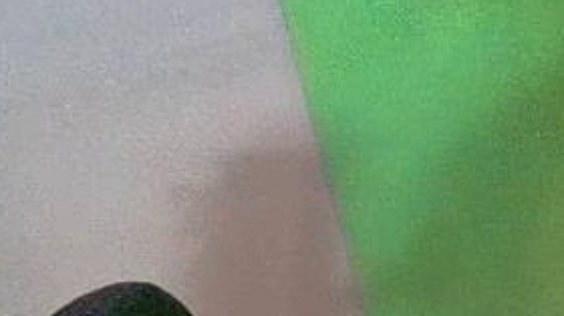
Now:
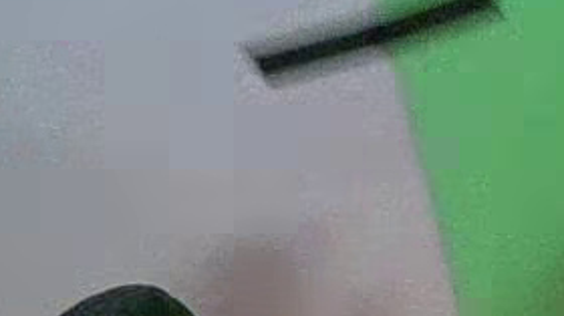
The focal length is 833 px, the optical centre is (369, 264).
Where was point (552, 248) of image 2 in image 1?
[457, 196]
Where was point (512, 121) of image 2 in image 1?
[402, 33]
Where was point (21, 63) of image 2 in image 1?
out of view
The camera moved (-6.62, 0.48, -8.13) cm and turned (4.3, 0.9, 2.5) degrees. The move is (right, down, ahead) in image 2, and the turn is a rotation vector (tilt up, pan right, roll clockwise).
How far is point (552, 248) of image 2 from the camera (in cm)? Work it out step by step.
Match in image 1: (457, 196)
Lens distortion: small
Corrected for the turn = (457, 196) rotated by (-4.3, -0.9, -2.5) degrees = (442, 255)
Shift in x = 442 − 552 = -110 px
Pixels from centre = 442 − 369 = 73 px
Depth = (focal length × move right − pixels from centre × move ahead) / shift = (833 × (-6.62) − 73 × (-8.13)) / (-110) = (-5514.46 − (-593.49)) / (-110) = -4920.97 / (-110) = 44.7 cm
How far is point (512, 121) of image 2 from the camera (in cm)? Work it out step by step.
Match in image 1: (402, 33)
Lens distortion: small
Corrected for the turn = (402, 33) rotated by (-4.3, -0.9, -2.5) degrees = (380, 98)
Shift in x = 380 − 512 = -132 px
Pixels from centre = 380 − 369 = 11 px
Depth = (focal length × move right − pixels from centre × move ahead) / shift = (833 × (-6.62) − 11 × (-8.13)) / (-132) = (-5514.46 − (-89.43)) / (-132) = -5425.03 / (-132) = 41.1 cm
